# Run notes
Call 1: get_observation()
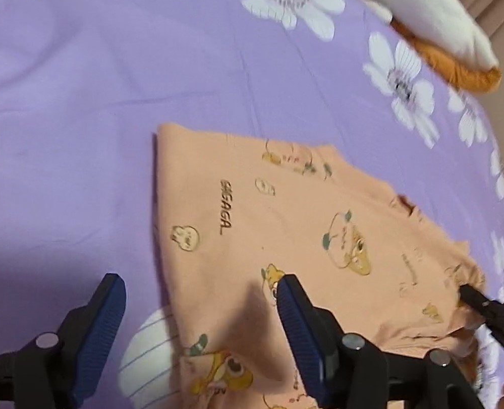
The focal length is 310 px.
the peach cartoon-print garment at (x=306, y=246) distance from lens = 0.184m.
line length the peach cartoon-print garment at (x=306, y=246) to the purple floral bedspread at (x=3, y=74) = 0.217m.
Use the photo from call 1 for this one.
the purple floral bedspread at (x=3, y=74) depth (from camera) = 0.132m.
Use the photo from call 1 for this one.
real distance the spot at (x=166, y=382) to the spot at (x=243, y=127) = 0.176m.
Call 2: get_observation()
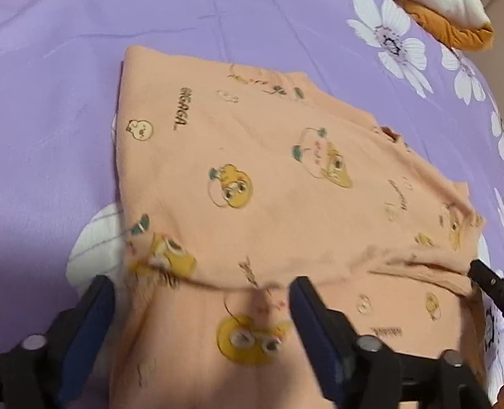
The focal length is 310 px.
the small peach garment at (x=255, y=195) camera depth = 0.159m.
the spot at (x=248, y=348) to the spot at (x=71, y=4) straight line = 0.259m.
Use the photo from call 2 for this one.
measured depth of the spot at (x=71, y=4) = 0.170m.
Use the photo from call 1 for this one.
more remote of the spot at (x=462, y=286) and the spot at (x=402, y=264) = The spot at (x=462, y=286).
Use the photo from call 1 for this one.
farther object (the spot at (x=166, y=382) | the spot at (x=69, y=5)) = The spot at (x=69, y=5).
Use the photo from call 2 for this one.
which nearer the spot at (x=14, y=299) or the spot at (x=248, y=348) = The spot at (x=14, y=299).
